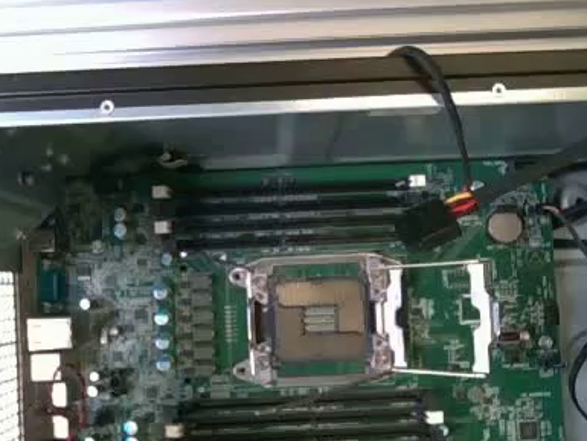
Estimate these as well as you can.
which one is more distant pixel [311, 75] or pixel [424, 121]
Pixel [424, 121].
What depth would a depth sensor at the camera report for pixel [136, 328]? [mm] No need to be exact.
~352 mm.
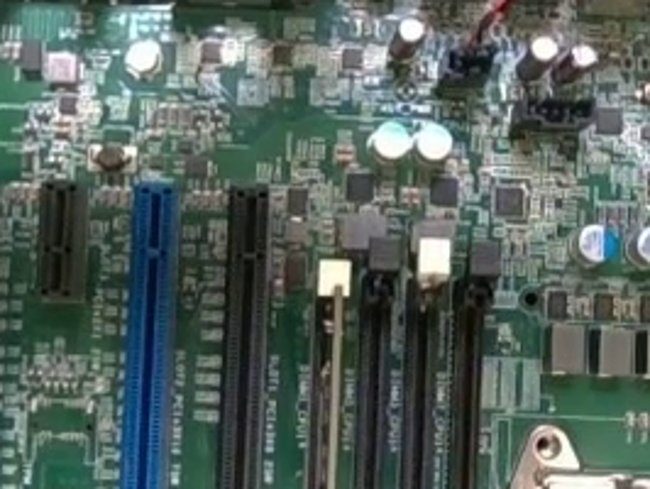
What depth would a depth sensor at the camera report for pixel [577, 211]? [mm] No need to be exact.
~219 mm.
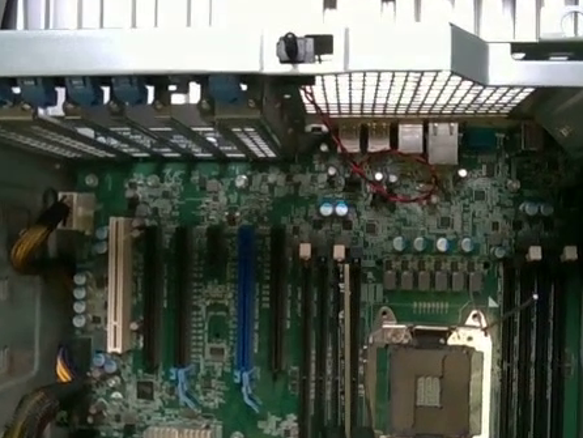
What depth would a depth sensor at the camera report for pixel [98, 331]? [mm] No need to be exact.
~338 mm.
